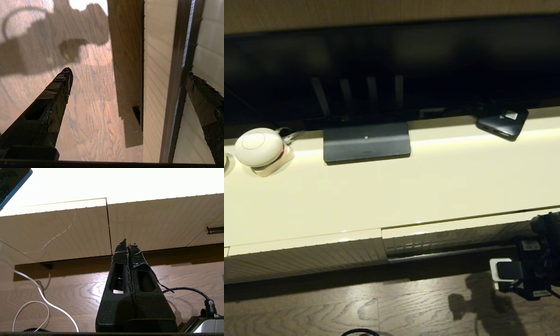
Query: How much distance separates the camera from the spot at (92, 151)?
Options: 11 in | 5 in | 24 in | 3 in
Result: 24 in
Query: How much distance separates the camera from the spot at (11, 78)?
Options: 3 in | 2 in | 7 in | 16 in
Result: 16 in
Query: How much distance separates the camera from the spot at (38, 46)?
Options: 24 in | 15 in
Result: 15 in
